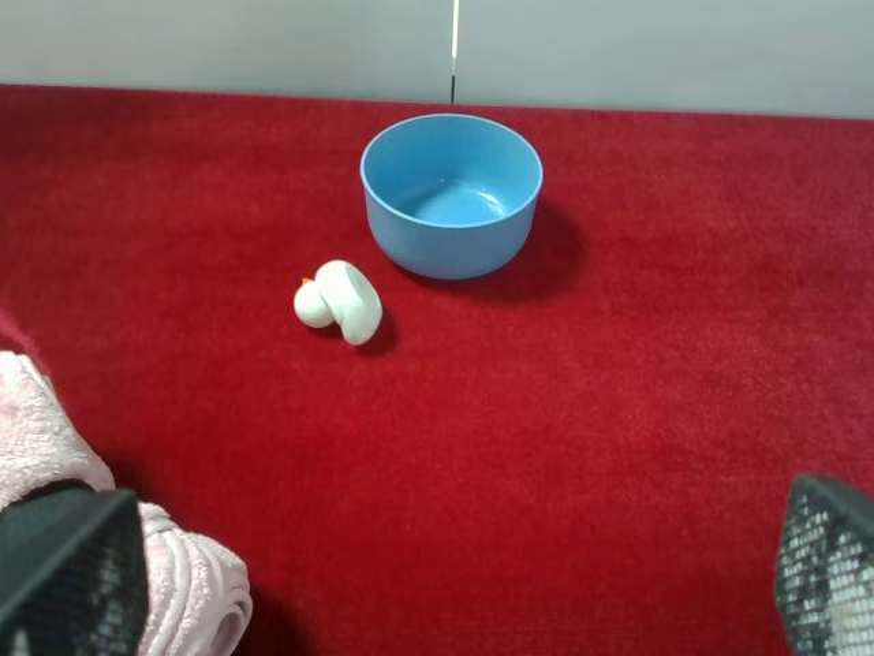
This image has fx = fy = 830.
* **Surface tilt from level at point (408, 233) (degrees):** 81 degrees
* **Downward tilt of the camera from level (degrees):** 49 degrees
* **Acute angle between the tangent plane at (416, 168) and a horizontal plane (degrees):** 74 degrees
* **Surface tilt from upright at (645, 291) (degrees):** 90 degrees
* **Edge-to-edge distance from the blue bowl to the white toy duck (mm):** 33 mm
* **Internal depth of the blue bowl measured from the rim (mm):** 53 mm
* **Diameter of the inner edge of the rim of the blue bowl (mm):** 109 mm
